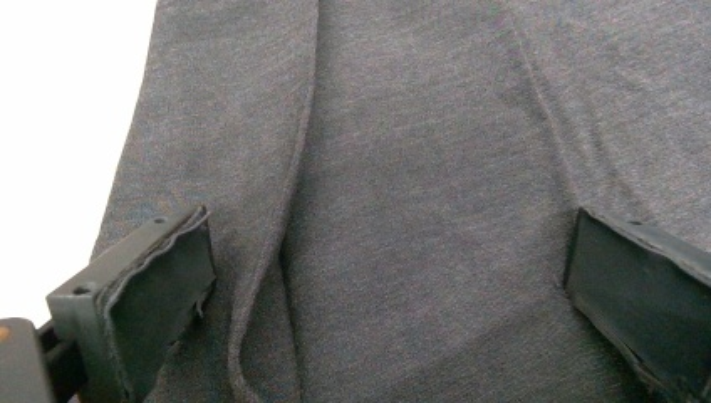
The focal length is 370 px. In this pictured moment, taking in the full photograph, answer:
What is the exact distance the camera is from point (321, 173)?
4.76 inches

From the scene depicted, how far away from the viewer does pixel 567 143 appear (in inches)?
4.56

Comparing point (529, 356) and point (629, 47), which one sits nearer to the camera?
point (529, 356)

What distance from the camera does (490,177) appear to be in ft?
0.380

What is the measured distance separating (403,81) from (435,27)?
35 millimetres

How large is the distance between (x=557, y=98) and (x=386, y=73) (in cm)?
6.2

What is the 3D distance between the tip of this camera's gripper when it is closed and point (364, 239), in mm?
10

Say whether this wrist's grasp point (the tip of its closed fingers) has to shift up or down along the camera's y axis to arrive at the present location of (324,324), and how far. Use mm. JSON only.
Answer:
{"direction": "down", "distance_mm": 25}

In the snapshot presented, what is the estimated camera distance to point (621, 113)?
0.122 metres

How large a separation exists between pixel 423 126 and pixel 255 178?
60mm

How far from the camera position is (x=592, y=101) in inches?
4.93

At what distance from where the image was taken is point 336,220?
112mm

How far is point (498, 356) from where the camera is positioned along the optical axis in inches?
3.61

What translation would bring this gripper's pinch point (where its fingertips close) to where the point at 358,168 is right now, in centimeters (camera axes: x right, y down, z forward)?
(-0.9, -1.8, 0.7)

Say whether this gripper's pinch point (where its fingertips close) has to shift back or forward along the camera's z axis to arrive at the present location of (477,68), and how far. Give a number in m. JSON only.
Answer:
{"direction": "forward", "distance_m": 0.027}

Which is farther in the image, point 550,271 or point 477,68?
point 477,68

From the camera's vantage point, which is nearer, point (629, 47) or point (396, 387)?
point (396, 387)

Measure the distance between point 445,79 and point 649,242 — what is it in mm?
90

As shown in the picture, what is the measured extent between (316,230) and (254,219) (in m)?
0.021

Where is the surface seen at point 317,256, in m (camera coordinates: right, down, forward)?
(-0.011, 0.016, 0.106)

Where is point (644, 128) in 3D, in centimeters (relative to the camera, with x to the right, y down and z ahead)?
(9.5, -2.4, 11.8)

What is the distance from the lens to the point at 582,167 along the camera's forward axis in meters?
0.111

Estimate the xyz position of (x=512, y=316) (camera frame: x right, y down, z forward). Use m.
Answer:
(0.041, 0.030, 0.095)

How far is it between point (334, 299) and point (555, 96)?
103mm

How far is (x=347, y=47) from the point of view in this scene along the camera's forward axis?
0.504ft
